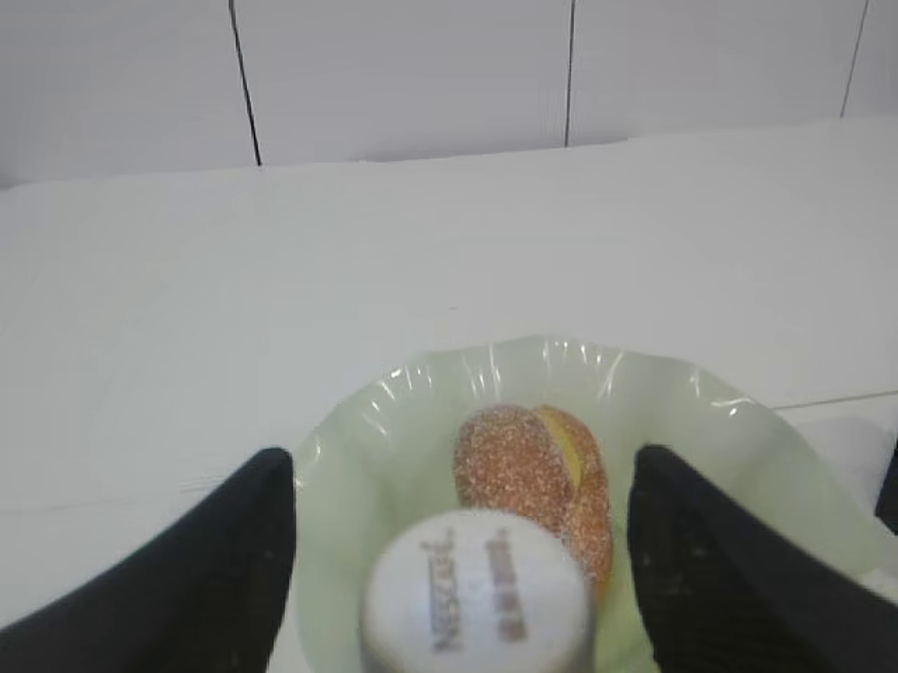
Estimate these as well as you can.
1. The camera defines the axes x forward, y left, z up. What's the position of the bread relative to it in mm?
[265, -30, -58]
